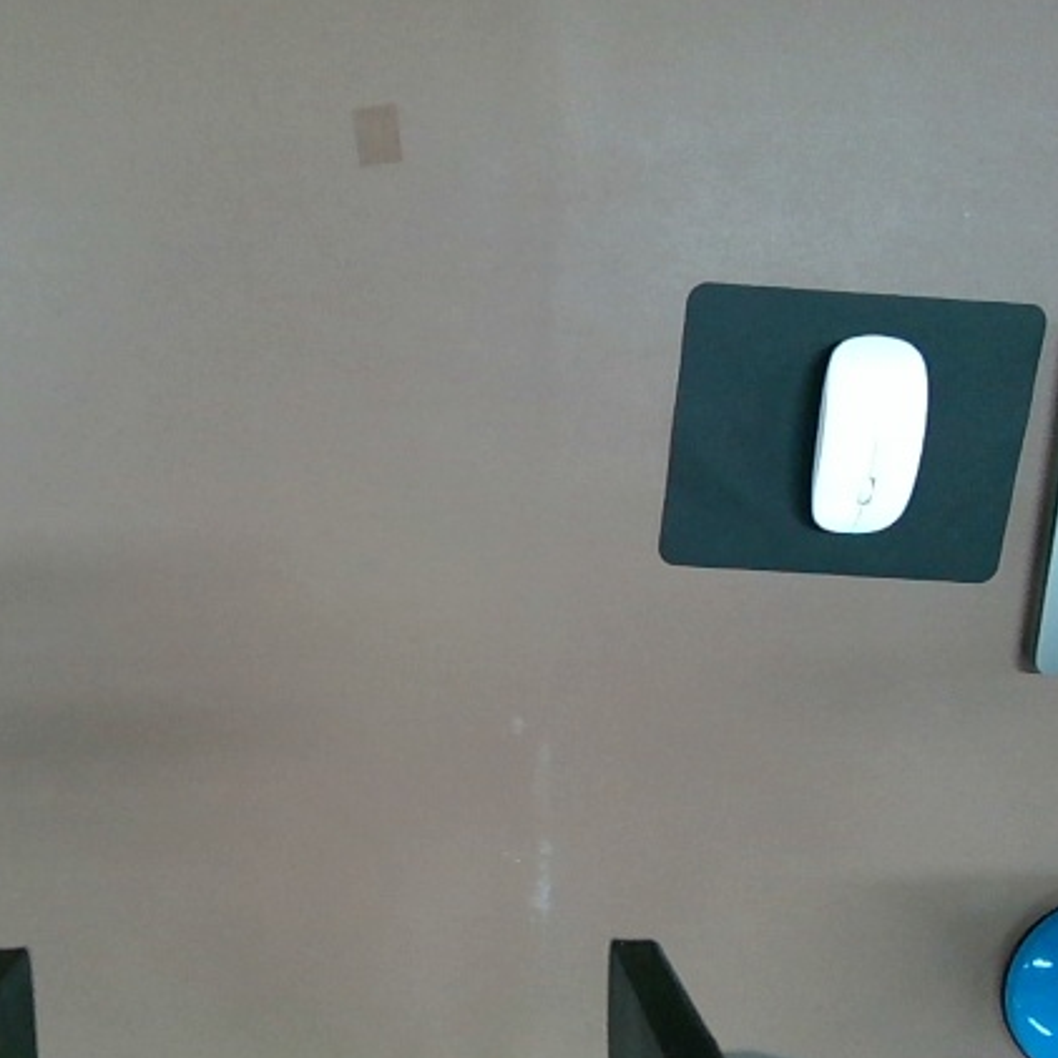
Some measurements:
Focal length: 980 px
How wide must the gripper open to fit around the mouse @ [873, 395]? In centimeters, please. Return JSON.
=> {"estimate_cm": 5.9}
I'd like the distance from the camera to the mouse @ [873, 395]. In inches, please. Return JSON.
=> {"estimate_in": 21.3}
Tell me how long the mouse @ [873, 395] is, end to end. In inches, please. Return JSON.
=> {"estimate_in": 4.4}
